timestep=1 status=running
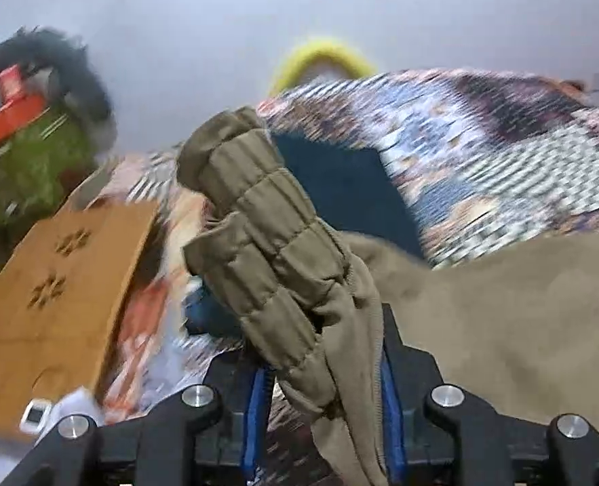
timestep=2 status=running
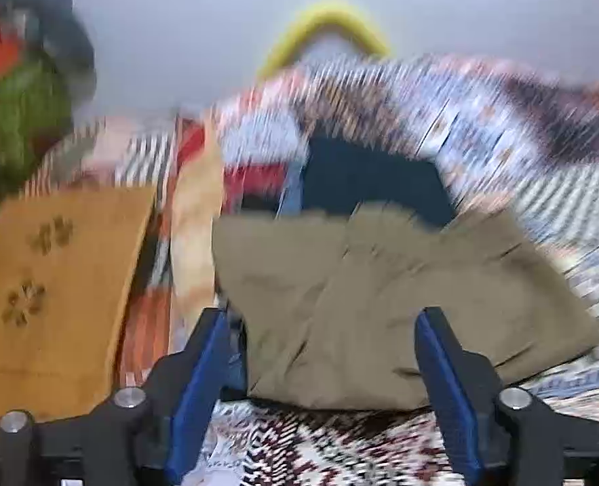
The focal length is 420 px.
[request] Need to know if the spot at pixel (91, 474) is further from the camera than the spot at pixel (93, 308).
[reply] no
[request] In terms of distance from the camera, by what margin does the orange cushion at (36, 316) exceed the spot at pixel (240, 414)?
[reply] 11.6 centimeters
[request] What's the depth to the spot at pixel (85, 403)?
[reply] 37.7 centimeters
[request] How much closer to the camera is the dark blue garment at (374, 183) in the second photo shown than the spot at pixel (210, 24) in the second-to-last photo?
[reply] 87.6 centimeters
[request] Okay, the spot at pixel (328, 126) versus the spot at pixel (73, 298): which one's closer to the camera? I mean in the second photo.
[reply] the spot at pixel (73, 298)
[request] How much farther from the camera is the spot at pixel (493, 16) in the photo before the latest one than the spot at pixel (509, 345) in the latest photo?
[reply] 100.6 centimeters
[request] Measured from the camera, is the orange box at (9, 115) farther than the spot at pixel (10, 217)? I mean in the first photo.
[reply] no
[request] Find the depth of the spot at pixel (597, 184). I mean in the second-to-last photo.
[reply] 47.7 centimeters
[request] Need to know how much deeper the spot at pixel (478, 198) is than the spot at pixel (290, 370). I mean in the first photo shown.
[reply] 34.5 centimeters
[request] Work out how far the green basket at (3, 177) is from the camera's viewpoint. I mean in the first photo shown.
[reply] 117.3 centimeters
